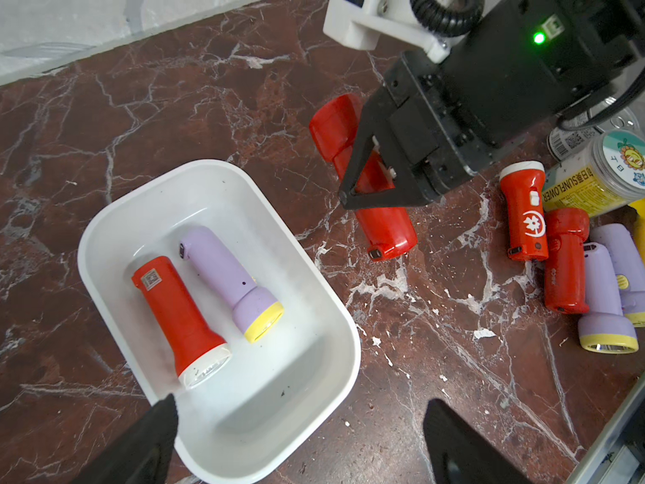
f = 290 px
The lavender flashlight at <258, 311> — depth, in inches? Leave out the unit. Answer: 10.3
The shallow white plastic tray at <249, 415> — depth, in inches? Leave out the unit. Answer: 10.8
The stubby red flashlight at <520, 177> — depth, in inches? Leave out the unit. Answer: 14.4
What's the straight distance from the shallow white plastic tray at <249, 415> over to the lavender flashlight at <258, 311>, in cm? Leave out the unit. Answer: 9.7
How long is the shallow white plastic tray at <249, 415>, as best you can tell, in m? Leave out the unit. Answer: 0.246
